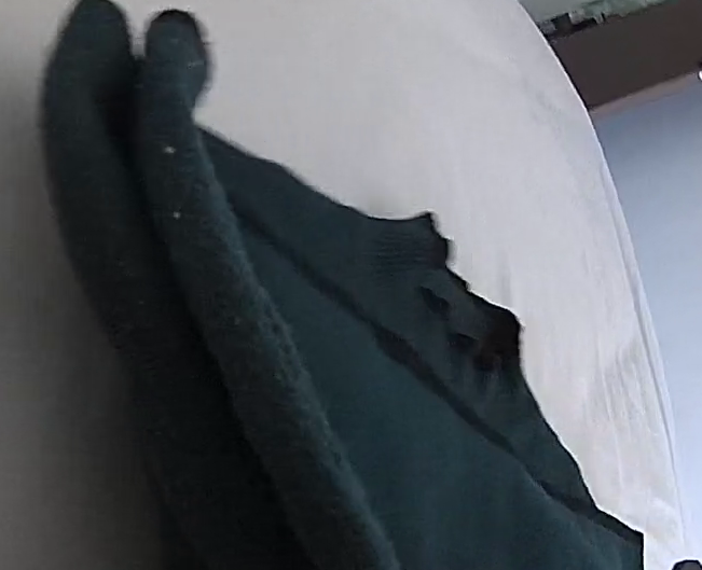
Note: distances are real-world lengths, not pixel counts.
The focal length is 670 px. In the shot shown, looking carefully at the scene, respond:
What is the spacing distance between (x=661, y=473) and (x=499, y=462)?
46.5cm

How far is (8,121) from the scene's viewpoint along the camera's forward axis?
17.8cm

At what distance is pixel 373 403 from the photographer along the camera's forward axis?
0.24 m

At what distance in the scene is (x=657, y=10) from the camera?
8.125 ft

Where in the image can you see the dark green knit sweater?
(352, 484)

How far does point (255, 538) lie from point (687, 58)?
2.61 m

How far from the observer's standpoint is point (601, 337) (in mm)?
663

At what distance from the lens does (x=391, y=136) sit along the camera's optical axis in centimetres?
40.8

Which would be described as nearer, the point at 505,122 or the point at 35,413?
the point at 35,413

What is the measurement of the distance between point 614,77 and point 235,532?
270.1 centimetres

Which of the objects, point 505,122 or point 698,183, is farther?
point 698,183

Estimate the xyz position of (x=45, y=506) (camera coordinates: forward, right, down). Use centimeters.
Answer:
(13.9, -7.3, 4.9)

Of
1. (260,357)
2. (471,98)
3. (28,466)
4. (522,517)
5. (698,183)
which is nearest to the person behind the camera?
(260,357)

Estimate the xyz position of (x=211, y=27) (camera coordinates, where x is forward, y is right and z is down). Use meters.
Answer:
(0.292, -0.063, -0.125)

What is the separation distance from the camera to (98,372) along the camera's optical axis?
6.65 inches

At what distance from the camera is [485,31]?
845mm

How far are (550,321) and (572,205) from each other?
325 mm

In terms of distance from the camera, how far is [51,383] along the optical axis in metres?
0.16
